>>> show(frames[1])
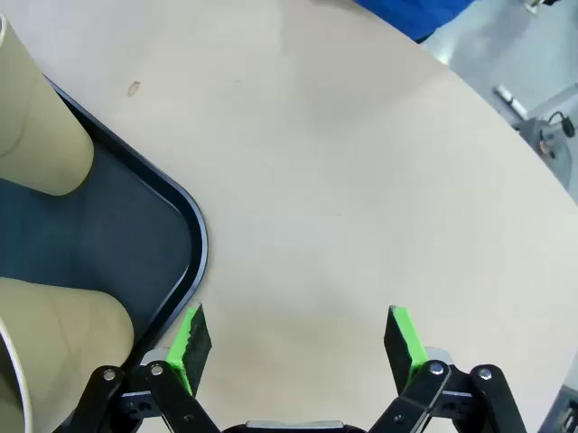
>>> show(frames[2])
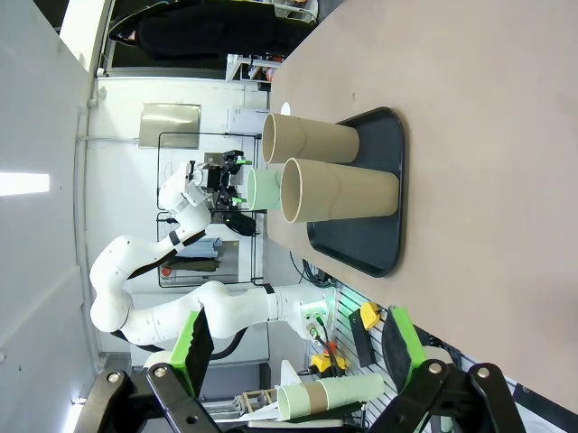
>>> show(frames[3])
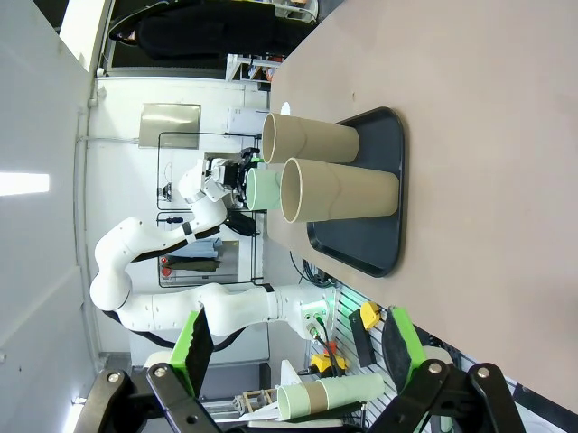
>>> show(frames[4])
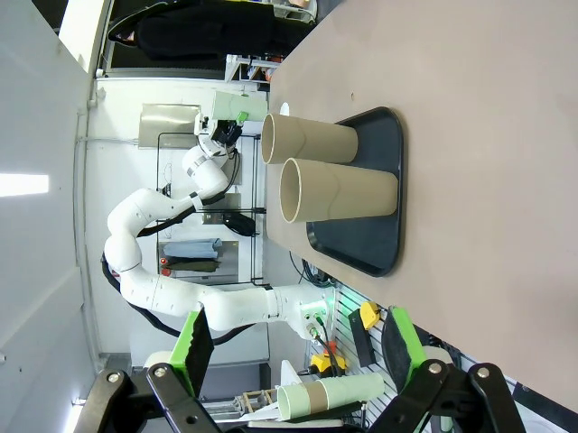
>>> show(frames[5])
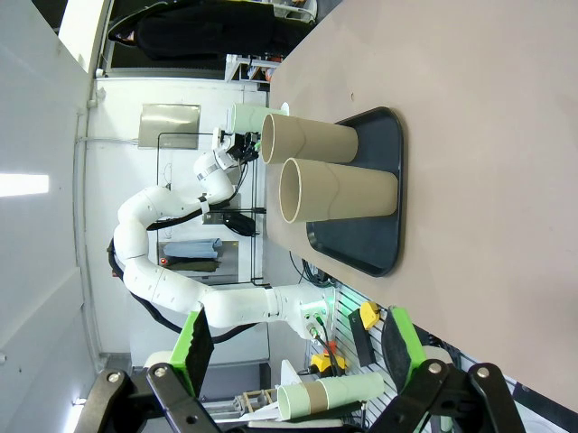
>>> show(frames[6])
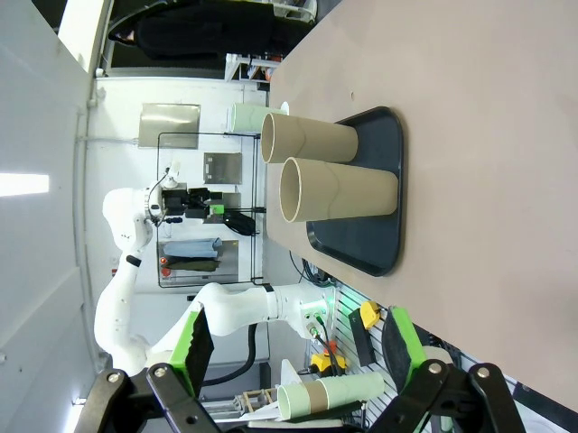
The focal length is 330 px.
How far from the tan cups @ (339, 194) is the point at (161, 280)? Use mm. Approx. 3936 millimeters.
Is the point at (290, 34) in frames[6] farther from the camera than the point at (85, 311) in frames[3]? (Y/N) N.
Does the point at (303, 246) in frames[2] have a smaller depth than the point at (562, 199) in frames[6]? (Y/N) N.
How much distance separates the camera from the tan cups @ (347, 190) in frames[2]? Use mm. Approx. 415 millimeters.
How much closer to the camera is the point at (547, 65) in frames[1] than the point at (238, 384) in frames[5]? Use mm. 2875 millimeters.
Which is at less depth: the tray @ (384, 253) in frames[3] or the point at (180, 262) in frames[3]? The tray @ (384, 253) in frames[3].
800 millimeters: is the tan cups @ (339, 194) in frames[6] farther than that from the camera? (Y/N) N.
